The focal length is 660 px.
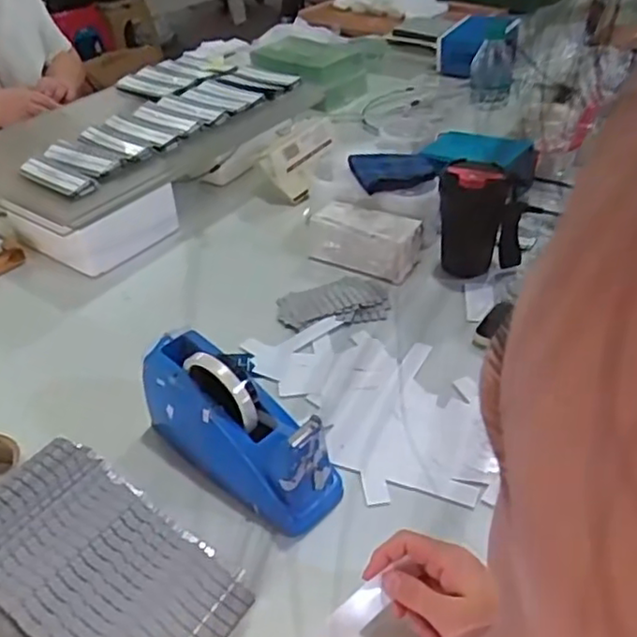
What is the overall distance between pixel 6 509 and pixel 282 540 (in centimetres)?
23.6

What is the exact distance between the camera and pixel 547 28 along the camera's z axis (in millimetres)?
1788

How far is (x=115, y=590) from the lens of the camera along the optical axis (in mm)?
527

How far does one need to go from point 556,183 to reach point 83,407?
33.29 inches

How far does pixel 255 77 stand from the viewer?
1.230 meters

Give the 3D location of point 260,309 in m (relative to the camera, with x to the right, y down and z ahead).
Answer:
(-0.085, -0.013, 0.974)

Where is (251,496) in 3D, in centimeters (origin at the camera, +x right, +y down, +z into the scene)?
(-6.1, 16.3, 60.4)

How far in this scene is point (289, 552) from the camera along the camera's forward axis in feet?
1.903

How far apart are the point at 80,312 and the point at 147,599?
492 millimetres

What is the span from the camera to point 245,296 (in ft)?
3.155

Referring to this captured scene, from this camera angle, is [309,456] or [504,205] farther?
[504,205]

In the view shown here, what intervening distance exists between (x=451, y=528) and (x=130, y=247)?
0.630m

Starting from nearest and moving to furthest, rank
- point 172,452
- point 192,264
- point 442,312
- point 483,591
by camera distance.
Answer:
1. point 483,591
2. point 172,452
3. point 442,312
4. point 192,264

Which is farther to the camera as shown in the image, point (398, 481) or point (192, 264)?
point (192, 264)

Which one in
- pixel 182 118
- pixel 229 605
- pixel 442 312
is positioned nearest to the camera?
pixel 229 605

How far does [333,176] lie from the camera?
39.43 inches

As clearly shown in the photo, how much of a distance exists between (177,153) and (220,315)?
249mm

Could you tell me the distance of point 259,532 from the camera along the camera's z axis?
590 mm

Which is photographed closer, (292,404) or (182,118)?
(292,404)

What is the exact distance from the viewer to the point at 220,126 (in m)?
1.047

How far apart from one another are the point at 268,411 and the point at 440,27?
1658 mm

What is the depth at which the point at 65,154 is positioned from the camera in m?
0.940

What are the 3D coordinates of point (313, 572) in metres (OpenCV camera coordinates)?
(-0.004, 0.219, 0.567)
